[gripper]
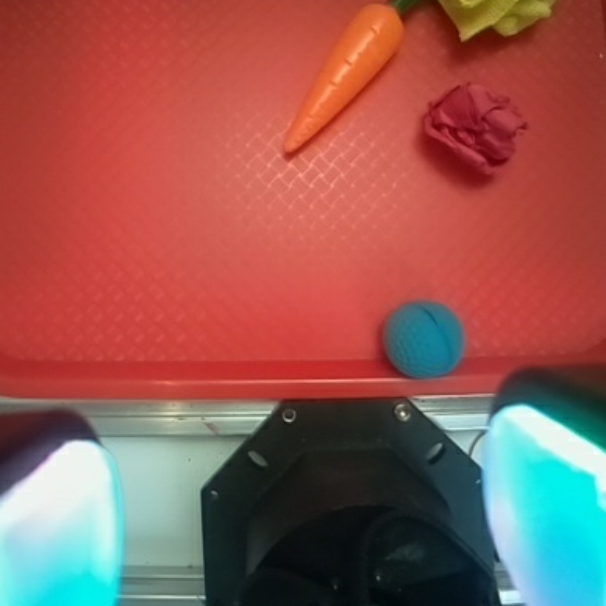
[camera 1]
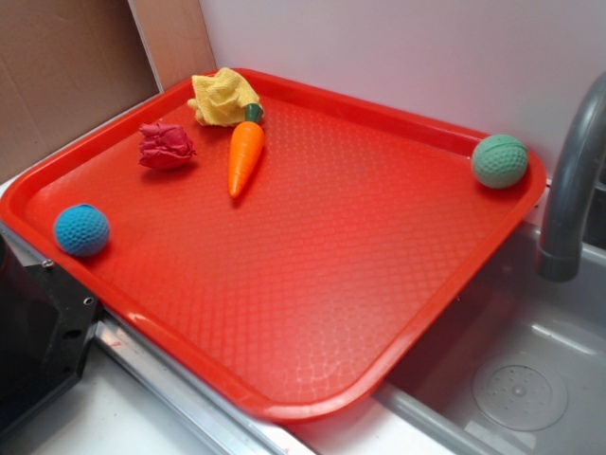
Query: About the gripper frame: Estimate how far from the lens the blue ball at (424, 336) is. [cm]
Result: about 25.9 cm
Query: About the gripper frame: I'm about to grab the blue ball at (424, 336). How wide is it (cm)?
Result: about 4.0 cm
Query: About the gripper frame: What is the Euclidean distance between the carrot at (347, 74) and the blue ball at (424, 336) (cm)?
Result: about 14.6 cm
